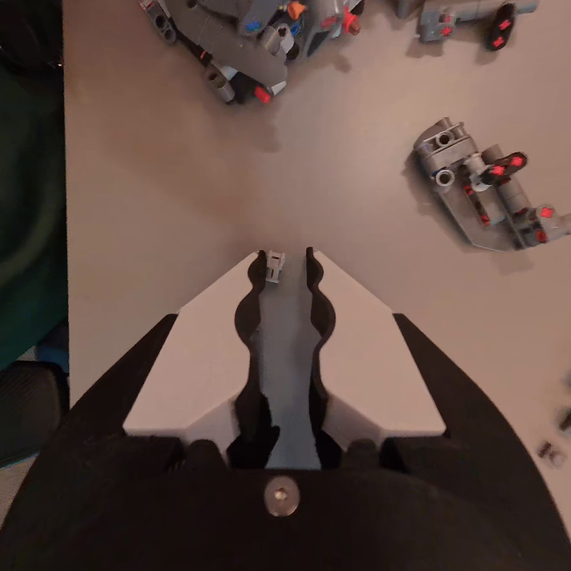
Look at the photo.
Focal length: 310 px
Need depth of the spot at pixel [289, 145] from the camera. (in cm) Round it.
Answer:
16 centimeters
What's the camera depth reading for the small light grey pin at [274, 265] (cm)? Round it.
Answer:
15 centimeters
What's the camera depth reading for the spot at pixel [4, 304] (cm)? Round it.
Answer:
18 centimeters
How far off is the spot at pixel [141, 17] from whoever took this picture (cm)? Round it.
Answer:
18 centimeters
